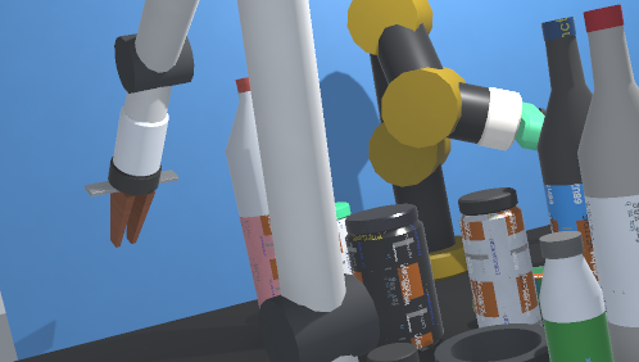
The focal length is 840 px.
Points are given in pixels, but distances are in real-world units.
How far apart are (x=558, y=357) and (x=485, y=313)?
19.6cm

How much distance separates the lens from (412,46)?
1067 millimetres

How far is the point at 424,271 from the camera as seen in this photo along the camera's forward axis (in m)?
0.857

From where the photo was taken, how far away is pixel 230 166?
97.3cm

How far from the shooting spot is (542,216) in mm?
1426

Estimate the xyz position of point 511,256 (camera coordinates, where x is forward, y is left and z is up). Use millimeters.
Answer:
(787, -180, -70)

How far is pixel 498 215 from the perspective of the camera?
78.5 centimetres

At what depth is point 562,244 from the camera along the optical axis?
1.961 ft

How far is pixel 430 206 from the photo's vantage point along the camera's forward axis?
1136mm

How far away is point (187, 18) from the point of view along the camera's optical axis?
33.49 inches

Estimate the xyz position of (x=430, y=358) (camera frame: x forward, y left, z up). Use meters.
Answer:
(0.834, -0.110, -0.176)

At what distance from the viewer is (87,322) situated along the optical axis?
1277mm

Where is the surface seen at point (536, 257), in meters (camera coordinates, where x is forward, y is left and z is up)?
(1.139, -0.295, -0.104)

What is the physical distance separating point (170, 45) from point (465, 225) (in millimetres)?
362
